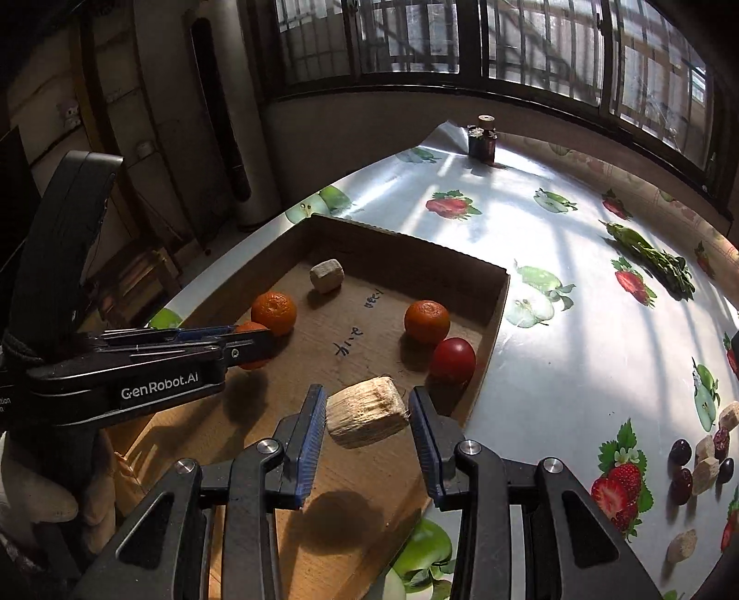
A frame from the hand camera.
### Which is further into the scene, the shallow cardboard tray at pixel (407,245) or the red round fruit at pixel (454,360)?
The shallow cardboard tray is deeper.

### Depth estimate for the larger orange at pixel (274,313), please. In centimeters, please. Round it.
The larger orange at pixel (274,313) sits about 20 centimeters away.

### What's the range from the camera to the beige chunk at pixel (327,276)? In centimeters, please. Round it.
About 23 centimeters.

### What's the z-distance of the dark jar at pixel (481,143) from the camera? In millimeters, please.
Estimated at 446 millimeters.

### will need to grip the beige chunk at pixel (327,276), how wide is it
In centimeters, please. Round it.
3 centimeters or so.

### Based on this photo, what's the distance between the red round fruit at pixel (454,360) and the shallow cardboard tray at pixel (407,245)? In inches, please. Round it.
They're about 5 inches apart.

